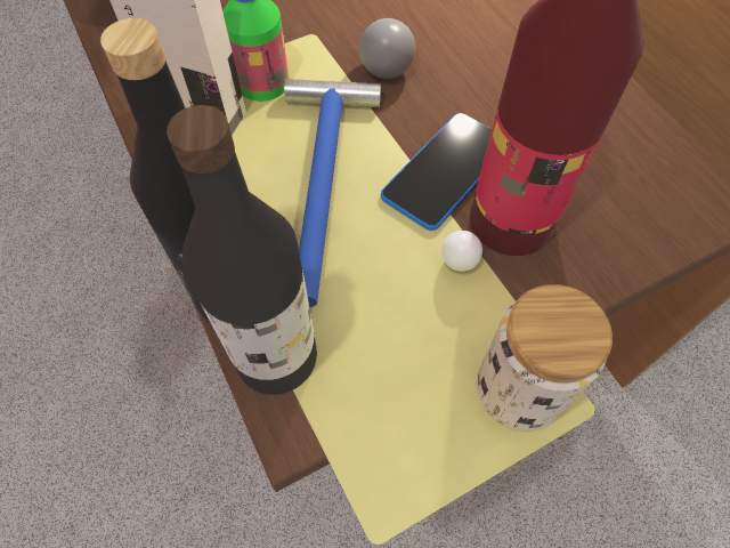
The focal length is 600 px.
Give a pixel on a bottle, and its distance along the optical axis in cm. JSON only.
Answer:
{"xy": [242, 259], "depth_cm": 36.0}

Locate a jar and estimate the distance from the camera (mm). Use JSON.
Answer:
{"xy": [543, 356], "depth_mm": 416}

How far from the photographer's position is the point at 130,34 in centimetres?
32.9

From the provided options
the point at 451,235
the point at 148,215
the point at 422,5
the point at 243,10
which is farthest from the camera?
the point at 422,5

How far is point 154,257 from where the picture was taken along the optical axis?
4.463ft

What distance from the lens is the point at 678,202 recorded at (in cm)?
64.5

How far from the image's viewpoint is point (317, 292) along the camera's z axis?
573mm

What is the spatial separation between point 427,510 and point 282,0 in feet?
2.167

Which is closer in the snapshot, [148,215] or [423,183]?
[148,215]

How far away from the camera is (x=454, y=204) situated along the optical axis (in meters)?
0.632

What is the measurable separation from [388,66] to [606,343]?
1.377 feet

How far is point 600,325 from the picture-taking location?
42.7 centimetres

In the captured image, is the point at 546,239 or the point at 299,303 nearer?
the point at 299,303

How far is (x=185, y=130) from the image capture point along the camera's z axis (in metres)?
0.295

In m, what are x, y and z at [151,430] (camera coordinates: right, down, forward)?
(-0.415, 0.304, 1.169)

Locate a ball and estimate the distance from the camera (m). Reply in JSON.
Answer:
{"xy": [462, 250], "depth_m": 0.571}

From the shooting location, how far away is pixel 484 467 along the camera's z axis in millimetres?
510

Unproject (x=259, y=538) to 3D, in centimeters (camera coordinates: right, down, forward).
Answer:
(-18.8, 47.2, 107.6)

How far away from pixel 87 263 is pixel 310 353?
1.017 metres

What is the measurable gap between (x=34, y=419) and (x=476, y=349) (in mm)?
996
